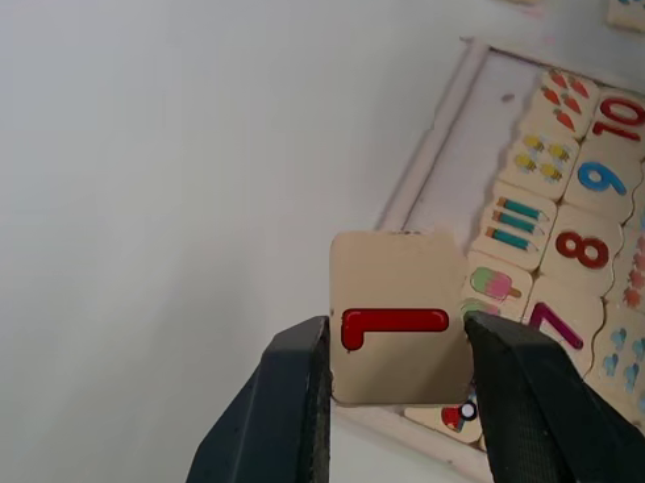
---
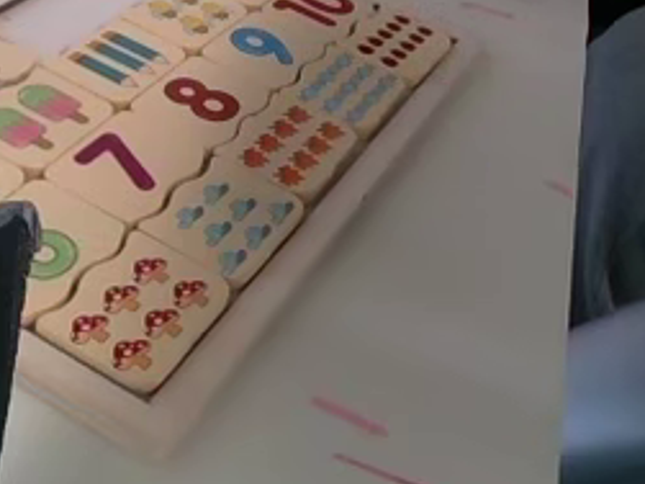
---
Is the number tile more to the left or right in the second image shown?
Left.
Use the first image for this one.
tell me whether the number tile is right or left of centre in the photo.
Right.
